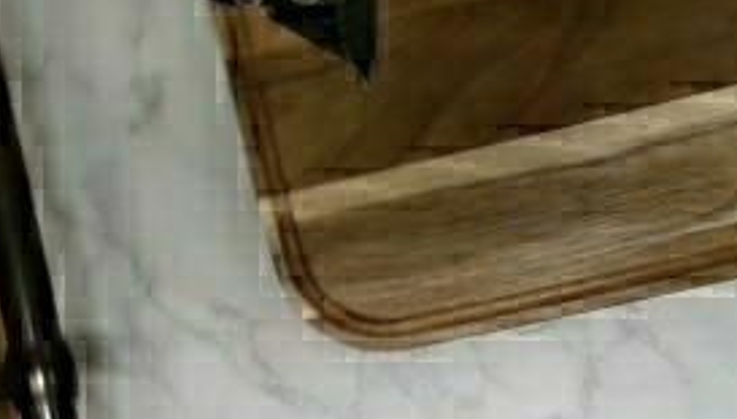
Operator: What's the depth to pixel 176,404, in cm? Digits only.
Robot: 42.5
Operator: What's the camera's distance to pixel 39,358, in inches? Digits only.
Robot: 13.7
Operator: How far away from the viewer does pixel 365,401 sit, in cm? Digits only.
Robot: 41.4
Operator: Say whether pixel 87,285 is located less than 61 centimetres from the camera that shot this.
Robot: yes
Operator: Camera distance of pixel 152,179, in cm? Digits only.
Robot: 43.9
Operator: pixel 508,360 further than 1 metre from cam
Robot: no
